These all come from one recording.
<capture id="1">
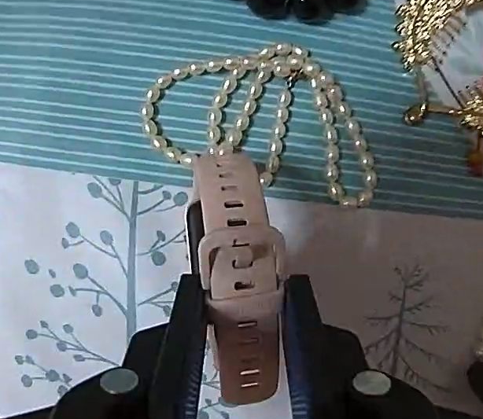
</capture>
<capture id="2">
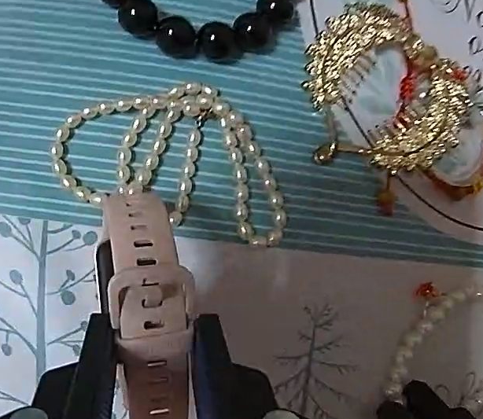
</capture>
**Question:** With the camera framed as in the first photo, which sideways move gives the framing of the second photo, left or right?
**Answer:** Right

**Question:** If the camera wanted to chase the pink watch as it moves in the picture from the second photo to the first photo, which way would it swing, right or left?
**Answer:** Right

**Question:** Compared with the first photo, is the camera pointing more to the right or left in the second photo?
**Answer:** Right

